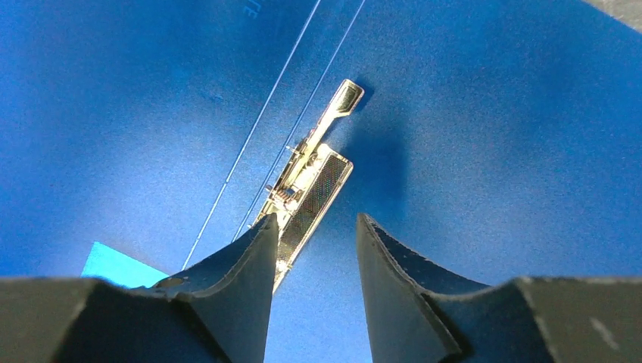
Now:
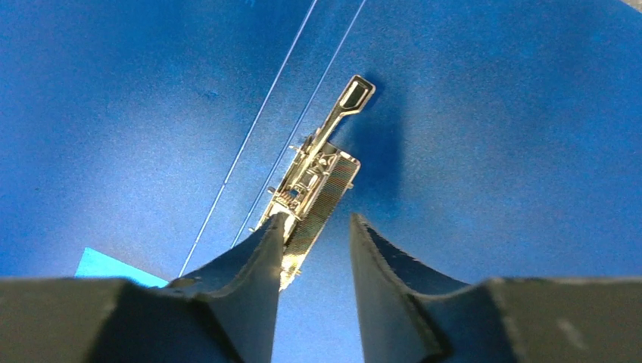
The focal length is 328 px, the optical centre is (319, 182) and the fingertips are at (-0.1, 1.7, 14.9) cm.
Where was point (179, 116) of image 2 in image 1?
[186, 118]
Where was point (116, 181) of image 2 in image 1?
[125, 178]
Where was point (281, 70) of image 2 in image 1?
[280, 76]
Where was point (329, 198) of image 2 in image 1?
[323, 196]
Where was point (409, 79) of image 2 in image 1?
[399, 84]
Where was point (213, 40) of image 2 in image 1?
[218, 48]
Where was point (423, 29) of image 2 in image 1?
[412, 39]
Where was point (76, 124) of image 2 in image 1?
[90, 124]
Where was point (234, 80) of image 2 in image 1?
[237, 85]
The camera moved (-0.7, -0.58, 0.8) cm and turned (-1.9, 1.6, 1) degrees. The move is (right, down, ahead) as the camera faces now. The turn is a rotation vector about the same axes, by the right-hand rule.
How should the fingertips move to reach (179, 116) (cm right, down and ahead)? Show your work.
In image 1: (186, 118)
Lens distortion: small
Corrected for the turn = (186, 118) rotated by (1.9, -1.6, -1) degrees = (173, 108)
Disparity in y = 108 - 116 = -8 px, too small to triangulate
Estimated depth ~ 16.3 cm
Right of the camera = (x - centre x) * depth / focal length = (179 - 319) * 16.3 / 328 = -7.0 cm
Down from the camera = (y - centre y) * depth / focal length = (116 - 182) * 16.3 / 328 = -3.3 cm
Offset = (right, down, depth) - fingertips = (-7.0, -3.3, 16.3) - (-0.1, 1.7, 14.9) = (-6.9, -5.0, 1.4) cm
Between the fingers? no
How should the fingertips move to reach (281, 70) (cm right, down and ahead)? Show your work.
In image 1: (280, 76)
Lens distortion: small
Corrected for the turn = (280, 76) rotated by (1.9, -1.6, -1) degrees = (268, 64)
Disparity in x = 268 - 281 = -13 px
Pixels from centre = 268 - 319 = -51 px
Depth = (focal length * move right - pixels from centre * move ahead) / disparity = (328 * (-0.7) - (-51) * 0.8) / (-13) = (-229.6 - (-40.8)) / (-13) = -188.8 / (-13) = 14.5 cm
Right of the camera = (x - centre x) * depth / focal length = (281 - 319) * 14.5 / 328 = -1.7 cm
Down from the camera = (y - centre y) * depth / focal length = (70 - 182) * 14.5 / 328 = -5.0 cm
Offset = (right, down, depth) - fingertips = (-1.7, -5.0, 14.5) - (-0.1, 1.7, 14.9) = (-1.6, -6.7, -0.4) cm
Between the fingers? no
